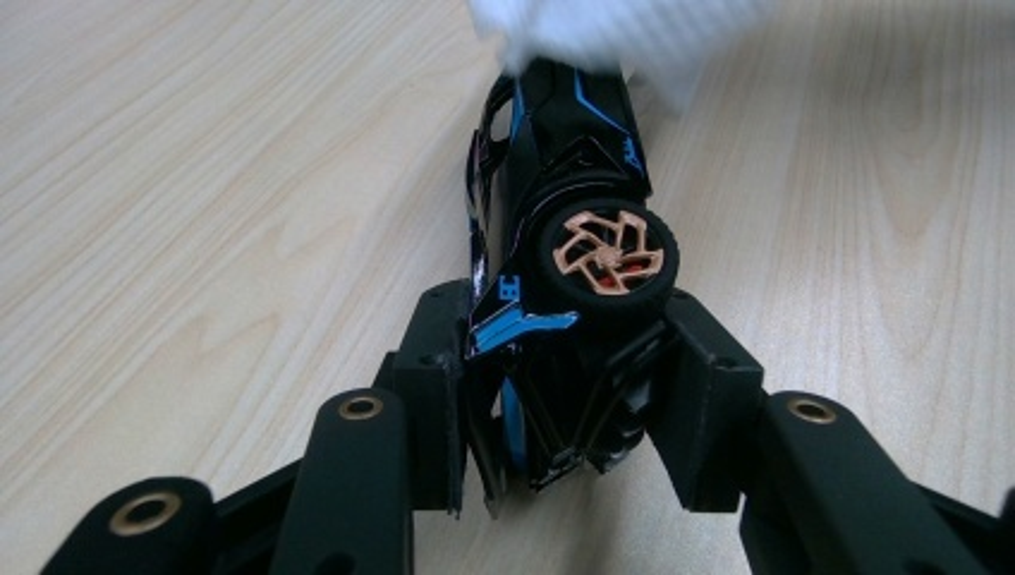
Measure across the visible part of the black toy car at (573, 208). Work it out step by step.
Real span ≈ 6.6 cm
Opposite edges: (573, 68), (573, 465)
Span in the image = 465 − 68 = 397 px
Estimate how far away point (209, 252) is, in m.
0.173
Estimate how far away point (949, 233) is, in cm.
15.6
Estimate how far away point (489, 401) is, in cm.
8.4
